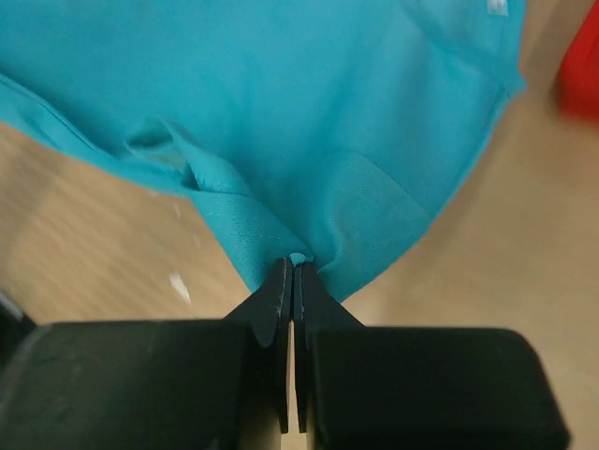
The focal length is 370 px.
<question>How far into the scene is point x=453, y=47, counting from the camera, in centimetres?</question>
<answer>roughly 30.1 centimetres</answer>
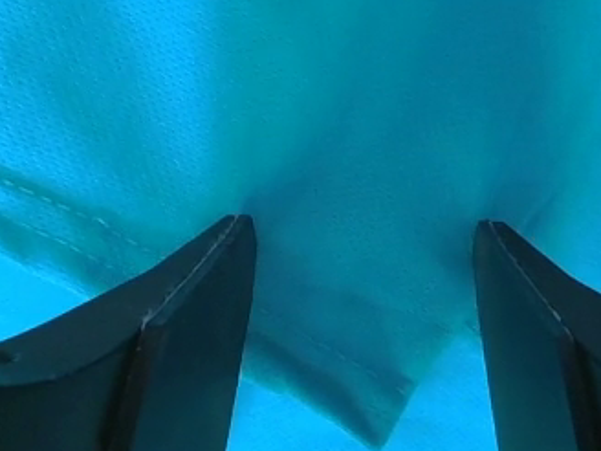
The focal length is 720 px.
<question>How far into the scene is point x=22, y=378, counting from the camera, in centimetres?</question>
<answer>roughly 6.6 centimetres</answer>
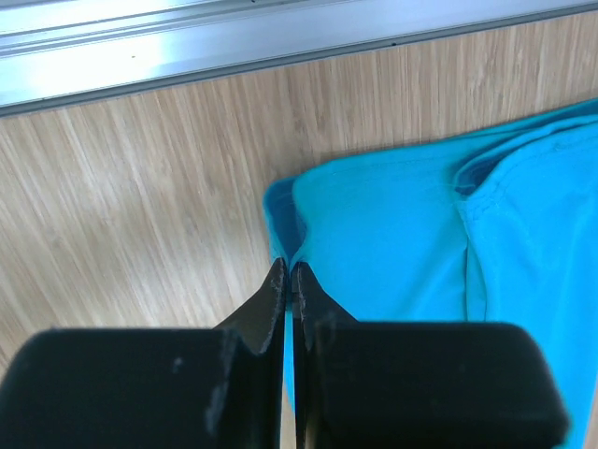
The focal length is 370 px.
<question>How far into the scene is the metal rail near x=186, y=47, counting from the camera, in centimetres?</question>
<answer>roughly 17.7 centimetres</answer>
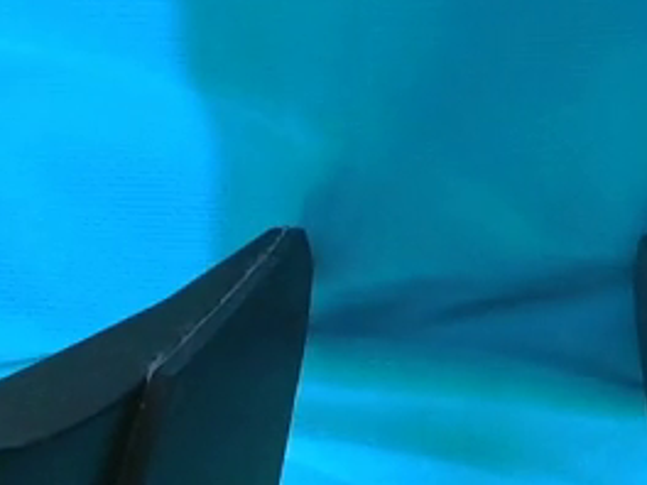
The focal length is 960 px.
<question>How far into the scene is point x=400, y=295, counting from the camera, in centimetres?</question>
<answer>roughly 15.7 centimetres</answer>
